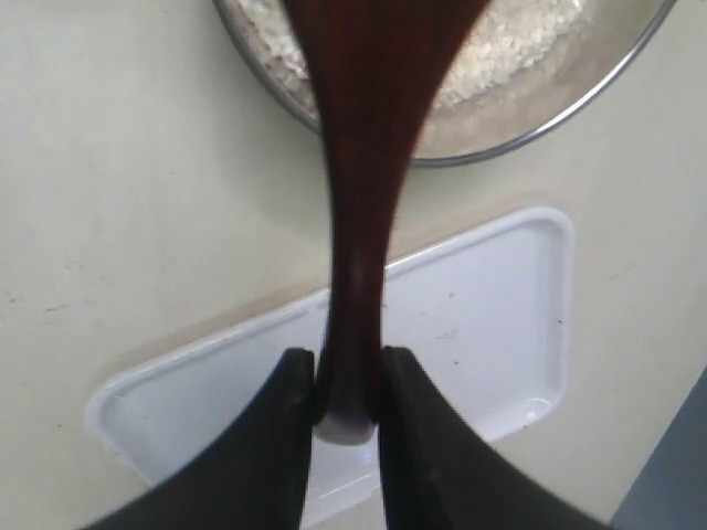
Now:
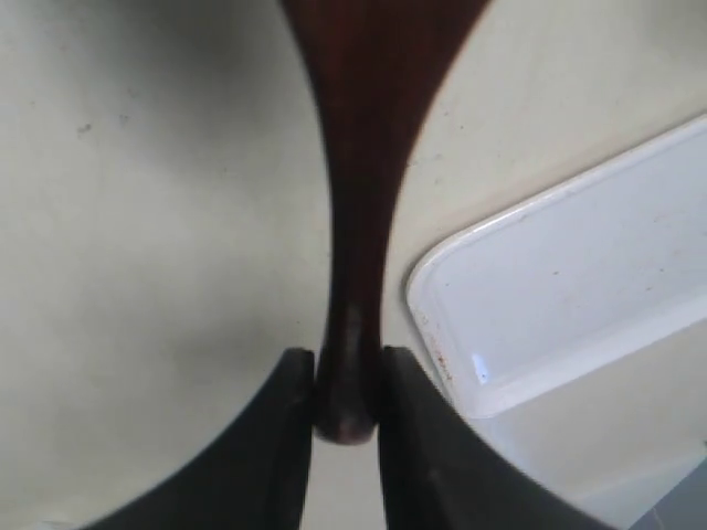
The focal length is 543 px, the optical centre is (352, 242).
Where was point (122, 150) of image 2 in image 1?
out of view
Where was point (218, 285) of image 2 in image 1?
out of view
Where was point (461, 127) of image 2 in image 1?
[97, 280]
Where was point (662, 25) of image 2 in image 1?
[273, 210]
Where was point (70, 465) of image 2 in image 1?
out of view
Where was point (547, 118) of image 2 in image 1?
[189, 276]
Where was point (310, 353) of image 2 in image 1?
on the gripper
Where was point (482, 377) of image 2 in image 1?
hidden
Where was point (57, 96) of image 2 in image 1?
out of view
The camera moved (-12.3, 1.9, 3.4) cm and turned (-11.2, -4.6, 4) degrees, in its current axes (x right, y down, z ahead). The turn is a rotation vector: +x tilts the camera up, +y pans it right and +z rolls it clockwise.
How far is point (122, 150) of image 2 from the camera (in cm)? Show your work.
Same point in image 1: out of view, so can't triangulate
Depth: about 16.0 cm
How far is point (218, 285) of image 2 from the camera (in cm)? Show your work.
Same point in image 1: out of view, so can't triangulate
Depth: about 21.1 cm
